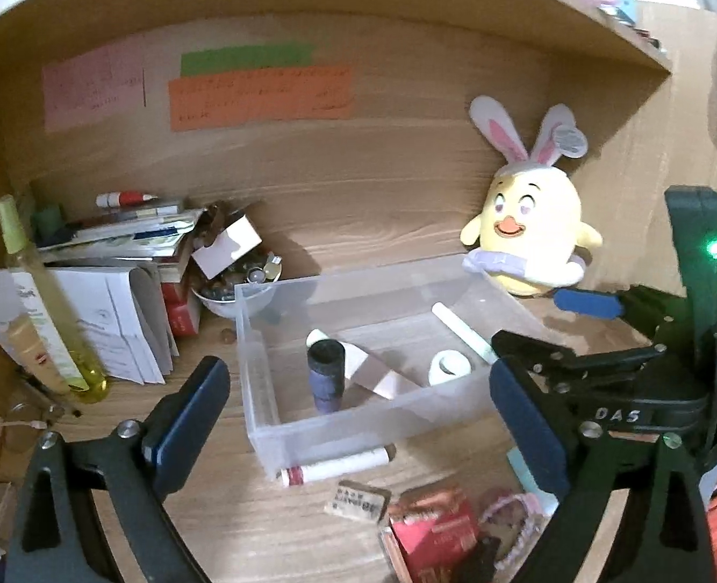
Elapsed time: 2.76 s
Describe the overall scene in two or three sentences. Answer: Black robotic grippers with blue pads reach over a light wooden desk or shelf holding a translucent plastic bin with a few items inside. A stuffed toy sits behind the bin, while papers, a bottle and a cluttered bowl are on the left. Colored paper notes are stuck to the back panel, and more small items lie in front of the bin.
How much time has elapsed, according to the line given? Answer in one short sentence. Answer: The elapsed time is 2.76 s.
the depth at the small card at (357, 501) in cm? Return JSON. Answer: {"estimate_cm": 21}
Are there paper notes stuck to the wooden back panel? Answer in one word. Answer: Yes
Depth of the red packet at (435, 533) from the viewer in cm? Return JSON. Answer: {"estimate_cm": 17}
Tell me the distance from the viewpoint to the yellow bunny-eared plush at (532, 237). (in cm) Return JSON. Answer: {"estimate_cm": 36}
